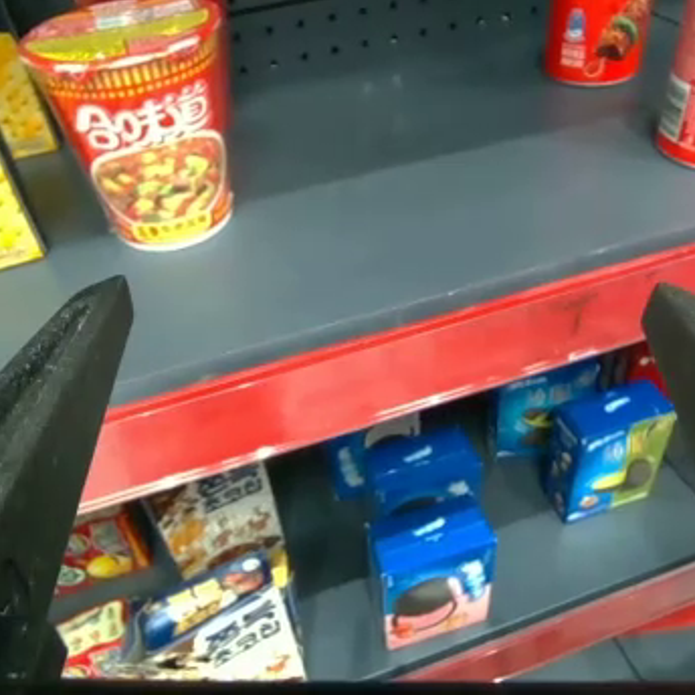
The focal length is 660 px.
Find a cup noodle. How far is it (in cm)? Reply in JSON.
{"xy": [140, 108], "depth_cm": 29.2}
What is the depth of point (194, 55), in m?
0.295
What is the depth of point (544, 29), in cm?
55.9
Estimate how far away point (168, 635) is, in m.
0.460
